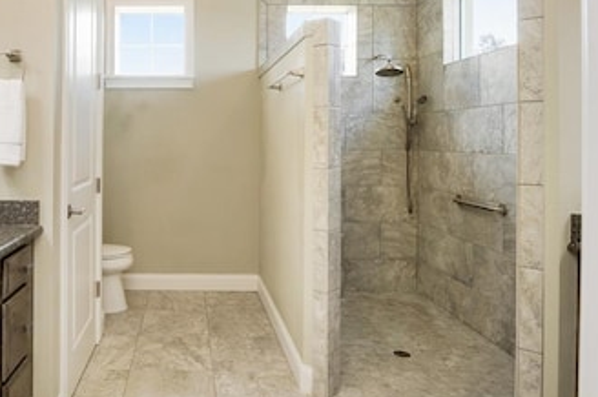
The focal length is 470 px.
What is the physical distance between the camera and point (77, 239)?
2202mm

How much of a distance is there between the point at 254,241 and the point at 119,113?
151cm

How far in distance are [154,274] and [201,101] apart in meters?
1.45

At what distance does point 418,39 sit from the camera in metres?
3.99

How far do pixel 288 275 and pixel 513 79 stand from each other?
171 centimetres

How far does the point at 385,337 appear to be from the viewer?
131 inches

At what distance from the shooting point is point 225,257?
12.8 ft

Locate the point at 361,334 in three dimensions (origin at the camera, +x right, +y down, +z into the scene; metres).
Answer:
(0.35, 0.85, 3.35)

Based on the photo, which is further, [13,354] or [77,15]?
[77,15]

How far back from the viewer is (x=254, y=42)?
3.73 meters

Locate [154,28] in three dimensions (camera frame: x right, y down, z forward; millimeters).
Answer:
(-1174, -1386, 3575)

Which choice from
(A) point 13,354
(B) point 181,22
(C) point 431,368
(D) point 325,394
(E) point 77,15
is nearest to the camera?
(A) point 13,354

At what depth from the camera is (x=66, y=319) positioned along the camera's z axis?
2022 mm

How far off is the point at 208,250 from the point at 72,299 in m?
1.77

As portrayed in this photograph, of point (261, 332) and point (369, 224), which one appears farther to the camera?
point (369, 224)

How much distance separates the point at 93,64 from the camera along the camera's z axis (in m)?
2.45

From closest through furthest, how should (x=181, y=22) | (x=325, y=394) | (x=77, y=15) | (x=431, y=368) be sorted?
(x=77, y=15) < (x=325, y=394) < (x=431, y=368) < (x=181, y=22)

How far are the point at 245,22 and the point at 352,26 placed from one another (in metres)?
0.88

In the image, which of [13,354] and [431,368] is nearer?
[13,354]

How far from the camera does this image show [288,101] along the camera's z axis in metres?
2.73

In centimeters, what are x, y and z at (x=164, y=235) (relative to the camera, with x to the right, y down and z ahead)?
(-110, 30, 377)

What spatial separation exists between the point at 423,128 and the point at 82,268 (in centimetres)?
278

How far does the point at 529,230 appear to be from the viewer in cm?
198
